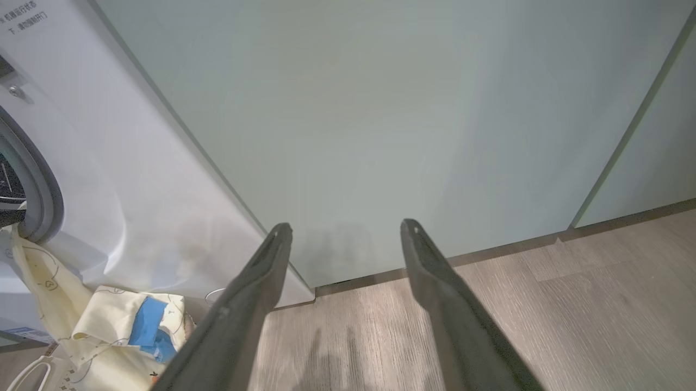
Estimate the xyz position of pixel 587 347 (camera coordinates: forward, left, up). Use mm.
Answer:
(370, -350, -221)

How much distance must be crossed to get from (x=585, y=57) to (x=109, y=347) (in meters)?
0.617

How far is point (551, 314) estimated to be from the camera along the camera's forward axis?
16.18 inches

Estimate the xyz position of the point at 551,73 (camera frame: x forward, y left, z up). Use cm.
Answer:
(21.3, -16.8, 10.1)

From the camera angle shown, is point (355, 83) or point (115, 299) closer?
point (355, 83)

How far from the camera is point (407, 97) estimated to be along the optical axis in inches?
8.41

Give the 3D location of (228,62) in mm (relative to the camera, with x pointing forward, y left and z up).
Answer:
(179, 81, 91)

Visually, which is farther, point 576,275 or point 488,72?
point 576,275

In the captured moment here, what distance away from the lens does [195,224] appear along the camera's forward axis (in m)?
0.292

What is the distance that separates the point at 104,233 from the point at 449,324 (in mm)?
401

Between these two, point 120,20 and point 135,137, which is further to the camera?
point 135,137

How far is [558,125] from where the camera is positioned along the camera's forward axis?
254mm

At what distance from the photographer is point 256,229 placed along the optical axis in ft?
1.031

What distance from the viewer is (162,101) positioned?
0.629ft

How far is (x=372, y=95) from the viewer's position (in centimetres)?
20.9

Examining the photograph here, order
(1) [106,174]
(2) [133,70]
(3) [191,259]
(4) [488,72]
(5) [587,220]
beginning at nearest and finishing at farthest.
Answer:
(2) [133,70]
(4) [488,72]
(1) [106,174]
(3) [191,259]
(5) [587,220]

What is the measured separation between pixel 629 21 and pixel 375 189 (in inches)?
9.71

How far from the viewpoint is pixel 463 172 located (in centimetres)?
28.5

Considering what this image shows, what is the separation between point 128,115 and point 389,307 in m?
0.449

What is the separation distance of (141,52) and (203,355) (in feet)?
0.650

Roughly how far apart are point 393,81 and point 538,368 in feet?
1.449

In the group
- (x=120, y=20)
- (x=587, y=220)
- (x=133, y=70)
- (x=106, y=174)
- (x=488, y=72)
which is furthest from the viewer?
(x=587, y=220)

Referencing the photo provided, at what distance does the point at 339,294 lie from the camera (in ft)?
1.666
